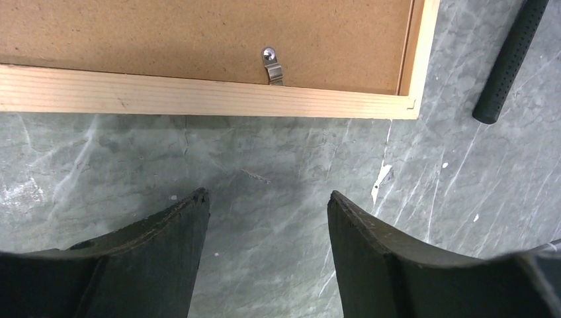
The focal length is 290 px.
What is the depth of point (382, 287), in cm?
7.0
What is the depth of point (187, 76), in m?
0.125
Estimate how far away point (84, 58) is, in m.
0.105
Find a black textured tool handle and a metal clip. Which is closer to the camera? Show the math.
Black textured tool handle: at (509, 59), depth ≈ 24.7 cm
Metal clip: at (273, 67), depth ≈ 14.1 cm
Depths: 14.1 < 24.7
Closer: metal clip
